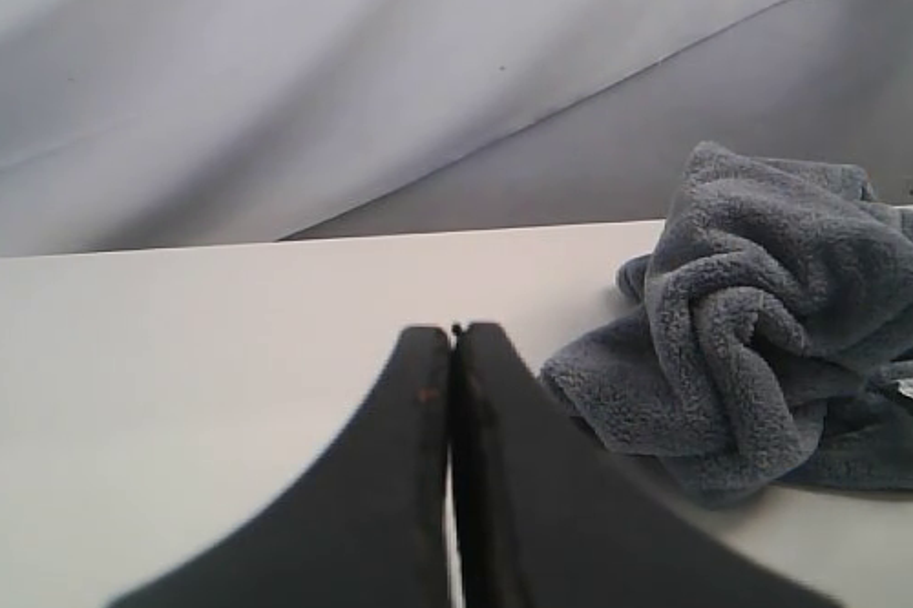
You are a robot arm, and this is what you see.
Operator: From the fingertips, how far forward (along the gripper axis) is the towel seen at 804,318?
Robot: Estimated 7.1 inches.
Operator: In which lateral direction, left or right, does the towel seen at 804,318 sit relative to the gripper?
Robot: Right.
